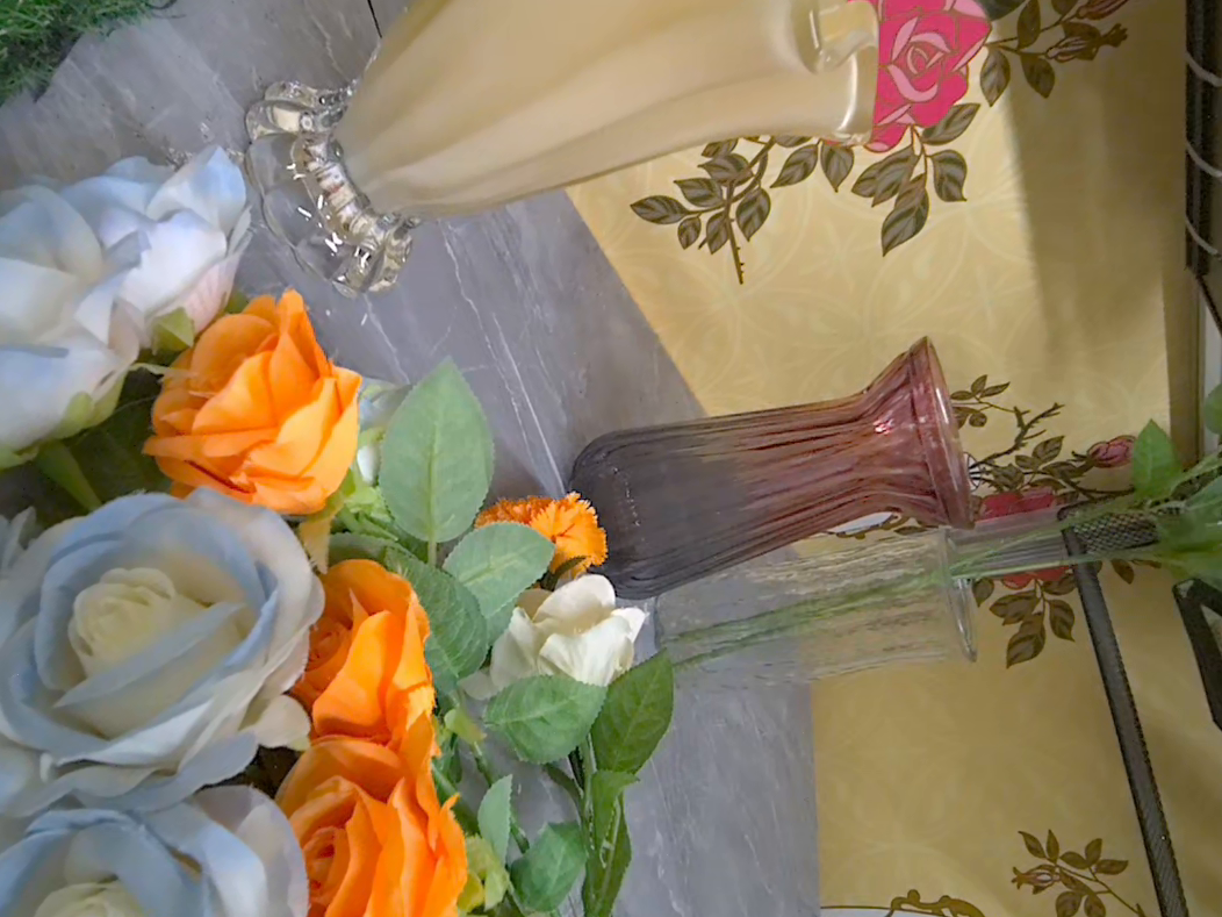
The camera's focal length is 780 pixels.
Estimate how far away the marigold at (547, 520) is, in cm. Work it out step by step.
True size ≈ 5.5 cm
Opposite edges: (508, 500), (606, 551)
Size in the image = √((606 − 508)² + (551 − 500)²) = 110 px
Depth = focal length × true size / size in the image = 780 × 5.5 / 110 = 39.0 cm
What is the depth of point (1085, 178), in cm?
56.5
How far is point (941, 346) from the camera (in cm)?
70.5
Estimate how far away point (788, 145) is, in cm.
57.7
